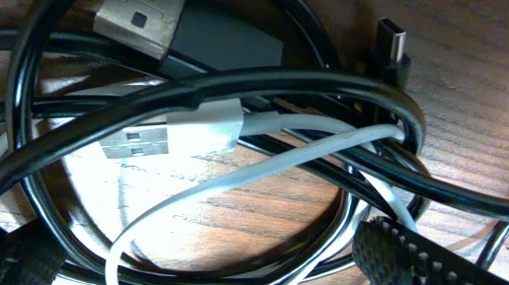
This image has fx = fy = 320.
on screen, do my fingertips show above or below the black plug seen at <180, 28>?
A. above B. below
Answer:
B
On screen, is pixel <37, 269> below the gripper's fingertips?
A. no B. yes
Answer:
B
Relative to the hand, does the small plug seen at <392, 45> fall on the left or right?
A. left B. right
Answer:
B
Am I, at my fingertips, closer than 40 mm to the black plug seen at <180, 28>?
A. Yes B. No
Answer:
B
